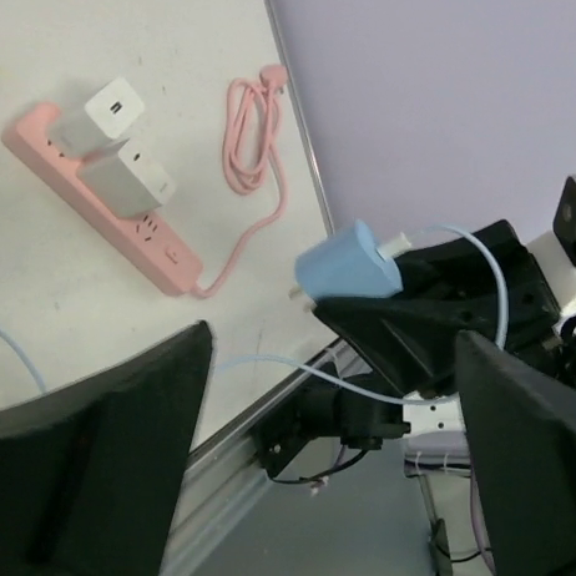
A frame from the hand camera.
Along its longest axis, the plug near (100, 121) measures 76 mm.
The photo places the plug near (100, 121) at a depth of 364 mm.
